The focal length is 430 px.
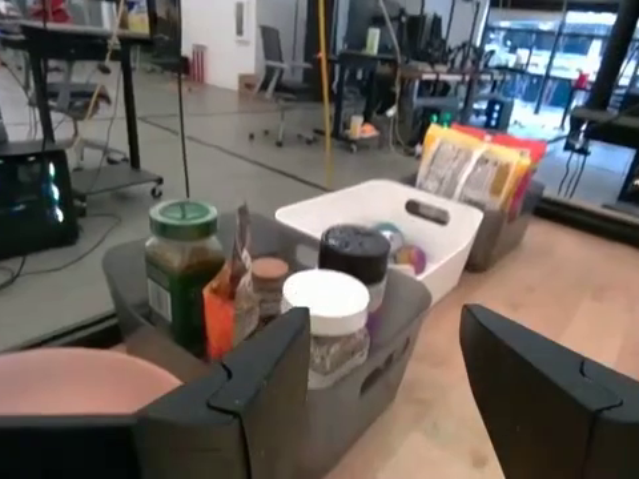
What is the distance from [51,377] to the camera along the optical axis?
238 mm

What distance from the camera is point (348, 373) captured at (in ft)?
0.709

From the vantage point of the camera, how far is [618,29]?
0.972m

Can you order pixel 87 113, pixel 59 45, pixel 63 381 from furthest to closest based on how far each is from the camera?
pixel 87 113 → pixel 59 45 → pixel 63 381

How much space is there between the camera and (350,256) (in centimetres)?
24.7

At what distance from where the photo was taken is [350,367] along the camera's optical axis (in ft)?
0.713

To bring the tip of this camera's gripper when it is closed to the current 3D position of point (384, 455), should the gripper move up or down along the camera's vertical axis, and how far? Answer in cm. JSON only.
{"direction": "down", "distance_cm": 11.2}

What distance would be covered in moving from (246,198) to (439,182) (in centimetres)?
262.7

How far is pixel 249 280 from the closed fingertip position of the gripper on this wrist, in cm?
15.1

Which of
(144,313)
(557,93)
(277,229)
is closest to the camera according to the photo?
(144,313)

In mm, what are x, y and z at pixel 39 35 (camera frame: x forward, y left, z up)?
(2322, 1455, 1064)

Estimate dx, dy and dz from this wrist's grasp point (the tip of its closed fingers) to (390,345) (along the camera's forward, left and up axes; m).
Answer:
(0.127, -0.023, -0.038)

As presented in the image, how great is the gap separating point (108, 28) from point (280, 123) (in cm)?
252.2

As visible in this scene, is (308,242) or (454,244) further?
(454,244)

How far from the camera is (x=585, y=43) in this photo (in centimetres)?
393.9

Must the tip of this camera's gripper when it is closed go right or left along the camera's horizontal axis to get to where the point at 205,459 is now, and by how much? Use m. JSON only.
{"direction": "left", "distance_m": 0.029}

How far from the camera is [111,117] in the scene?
3457 millimetres

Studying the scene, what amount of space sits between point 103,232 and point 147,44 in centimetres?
109.2

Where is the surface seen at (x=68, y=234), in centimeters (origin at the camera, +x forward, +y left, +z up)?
(226.0, 127.5, 2.3)

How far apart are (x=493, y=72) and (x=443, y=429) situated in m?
4.894

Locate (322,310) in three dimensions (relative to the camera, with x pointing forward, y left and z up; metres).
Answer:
(0.202, -0.002, -0.033)

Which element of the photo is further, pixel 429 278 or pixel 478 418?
pixel 429 278

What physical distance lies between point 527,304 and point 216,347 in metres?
0.329

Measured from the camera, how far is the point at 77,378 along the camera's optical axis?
0.242 meters

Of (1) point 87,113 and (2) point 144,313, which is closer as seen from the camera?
(2) point 144,313

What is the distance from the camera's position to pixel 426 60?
179.86 inches

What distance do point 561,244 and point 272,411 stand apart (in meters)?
0.627
